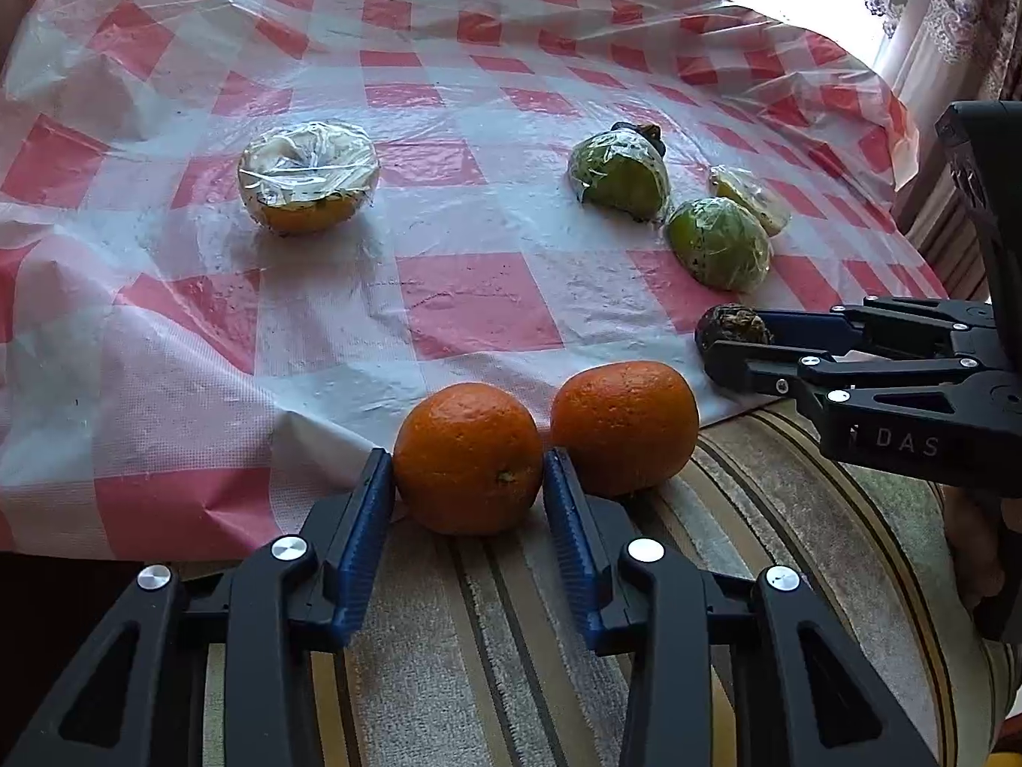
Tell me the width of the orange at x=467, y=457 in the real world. 3.8 cm
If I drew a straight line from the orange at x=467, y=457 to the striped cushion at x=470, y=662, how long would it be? 5.2 cm
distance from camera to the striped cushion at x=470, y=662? 9.3 cm
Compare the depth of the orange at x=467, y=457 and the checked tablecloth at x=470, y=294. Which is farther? the checked tablecloth
